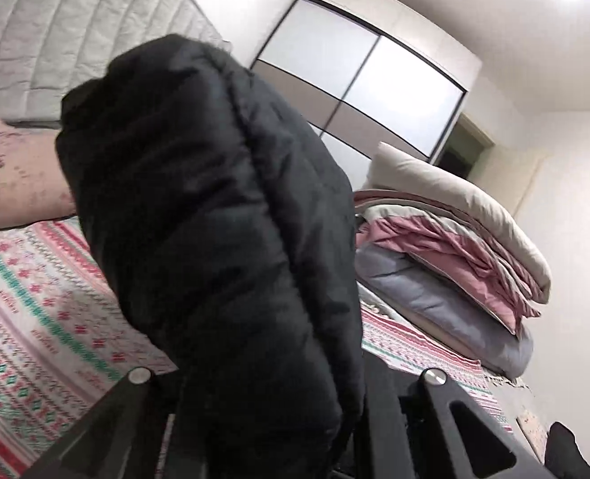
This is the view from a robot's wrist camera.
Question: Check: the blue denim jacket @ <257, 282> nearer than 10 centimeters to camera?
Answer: no blue denim jacket in view

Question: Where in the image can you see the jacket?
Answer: <217, 228>

